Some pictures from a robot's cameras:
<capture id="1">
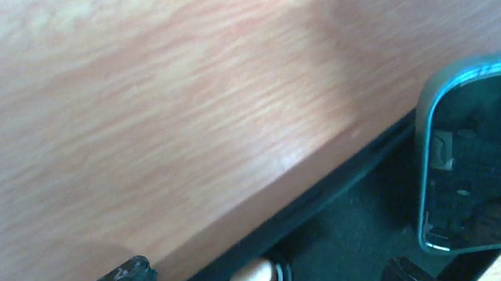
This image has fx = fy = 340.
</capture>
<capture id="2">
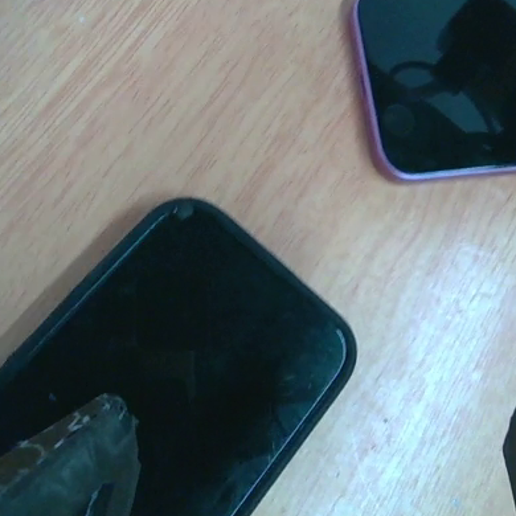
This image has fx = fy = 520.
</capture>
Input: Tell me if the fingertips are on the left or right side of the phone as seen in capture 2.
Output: left
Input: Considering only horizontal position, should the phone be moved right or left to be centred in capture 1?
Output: left
